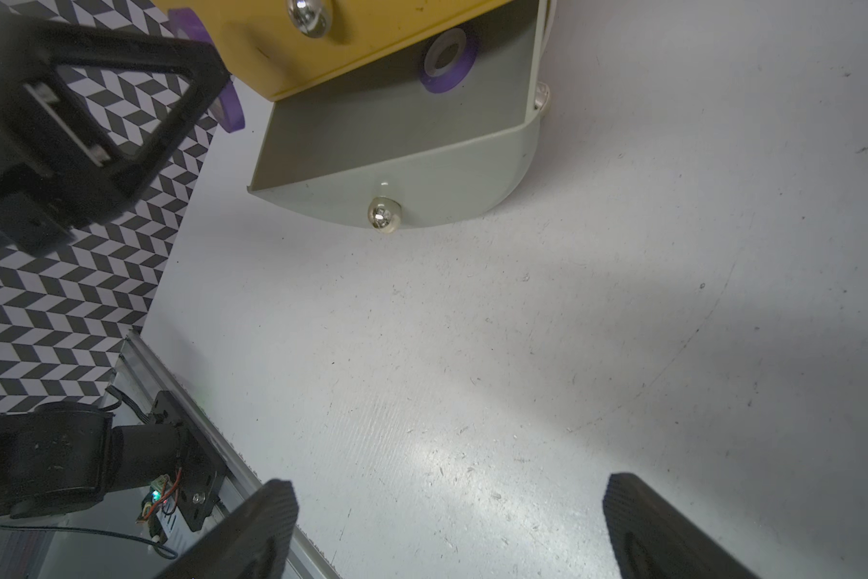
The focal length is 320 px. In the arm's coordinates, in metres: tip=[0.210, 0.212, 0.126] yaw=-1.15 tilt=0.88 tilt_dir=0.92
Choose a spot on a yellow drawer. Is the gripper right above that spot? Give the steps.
Yellow drawer: pixel (281, 61)
Where the gripper would land: (528, 443)
Error right in the picture: about -0.107 m
Error up in the picture: about 0.210 m
Picture right, in the arm's axes = (cos(yaw), sin(yaw)) = (cos(-1.15), sin(-1.15)) = (0.408, -0.913)
Picture up, in the arm's axes = (-sin(yaw), cos(yaw)) = (0.913, 0.408)
Move = error right * picture right + error up * picture up = -0.107 * (0.408, -0.913) + 0.210 * (0.913, 0.408) = (0.148, 0.183) m
New position = tip + move = (0.210, 0.212) + (0.148, 0.183) = (0.358, 0.395) m
Length of the move = sqrt(0.148^2 + 0.183^2) = 0.235 m
Lined up (within 0.02 m)? 0.235 >= 0.02, so no
